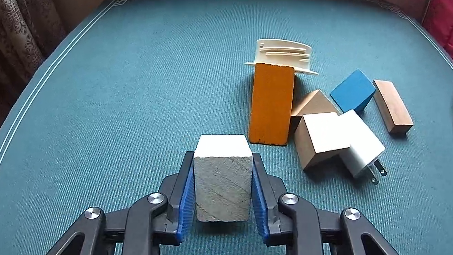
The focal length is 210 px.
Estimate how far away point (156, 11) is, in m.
0.354
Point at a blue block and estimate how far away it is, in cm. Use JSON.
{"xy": [355, 91], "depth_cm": 18.0}
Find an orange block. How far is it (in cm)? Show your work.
Position in the image: (273, 81)
Endpoints: (267, 144), (275, 65)
Span in pixels = √((275 - 267)² + (144 - 65)²) = 79 px
True span ≈ 6.3 cm
Distance = focal length × true span / span in pixels = 210 × 6.3 / 79 = 16.7 cm
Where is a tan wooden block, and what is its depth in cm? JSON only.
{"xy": [319, 137], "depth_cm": 13.8}
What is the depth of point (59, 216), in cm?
12.3
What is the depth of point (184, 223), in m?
0.077
